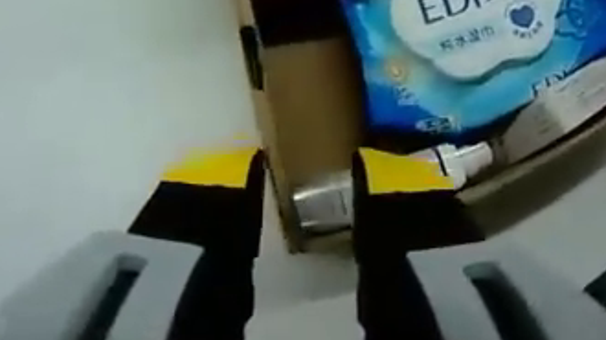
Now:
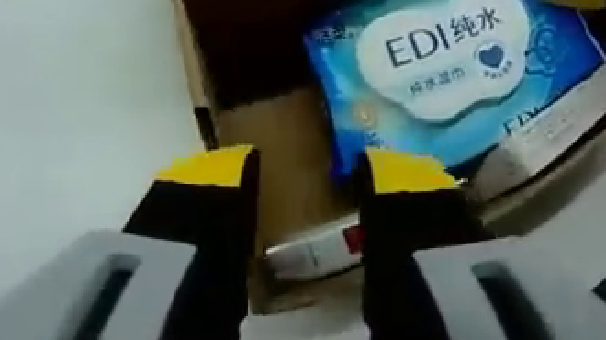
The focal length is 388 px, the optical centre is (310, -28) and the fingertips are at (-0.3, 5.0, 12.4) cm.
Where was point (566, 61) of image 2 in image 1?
[597, 26]
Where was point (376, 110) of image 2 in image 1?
[407, 65]
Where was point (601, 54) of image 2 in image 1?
out of view
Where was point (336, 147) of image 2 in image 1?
[368, 101]
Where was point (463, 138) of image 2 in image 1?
[492, 97]
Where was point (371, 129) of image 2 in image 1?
[401, 84]
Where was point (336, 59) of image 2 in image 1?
[370, 16]
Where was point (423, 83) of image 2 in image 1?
[453, 40]
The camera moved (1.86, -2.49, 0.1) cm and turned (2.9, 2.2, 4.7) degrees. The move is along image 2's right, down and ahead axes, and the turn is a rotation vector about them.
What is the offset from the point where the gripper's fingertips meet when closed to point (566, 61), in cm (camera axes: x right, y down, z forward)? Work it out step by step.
Same point in image 1: (597, 26)
Lens distortion: too large to triangulate
Depth by eye ~ 19.4 cm
Right of the camera ~ 15.5 cm
Down from the camera ~ 5.4 cm
Offset = (right, down, depth) - fingertips = (15.5, 5.4, 19.4) - (-0.3, 5.0, 12.4) = (15.8, 0.4, 7.0) cm
If I closed now, would that point be between the fingertips? no
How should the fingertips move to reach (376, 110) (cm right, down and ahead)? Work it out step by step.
Same point in image 1: (407, 65)
Lens distortion: too large to triangulate
Depth by eye ~ 19.9 cm
Right of the camera ~ 3.6 cm
Down from the camera ~ 7.5 cm
Offset = (right, down, depth) - fingertips = (3.6, 7.5, 19.9) - (-0.3, 5.0, 12.4) = (3.9, 2.5, 7.5) cm
If I closed now, would that point be between the fingertips? no
